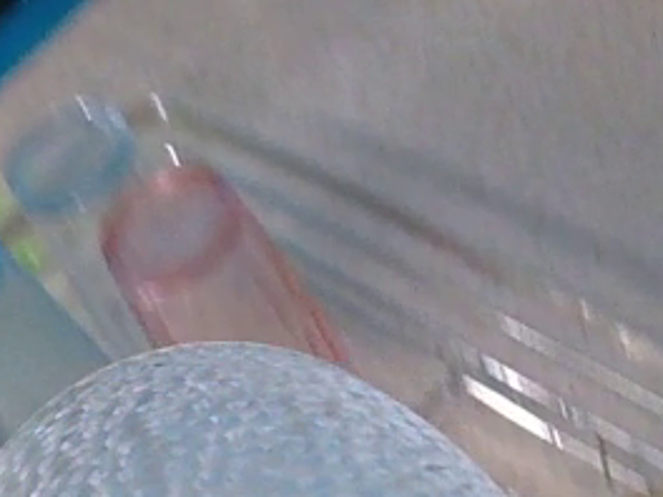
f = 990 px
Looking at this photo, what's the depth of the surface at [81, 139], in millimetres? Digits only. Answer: 447
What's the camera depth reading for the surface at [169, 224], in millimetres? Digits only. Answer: 395
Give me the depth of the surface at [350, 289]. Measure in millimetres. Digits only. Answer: 564
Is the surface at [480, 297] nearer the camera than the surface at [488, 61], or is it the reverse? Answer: surface at [480, 297]
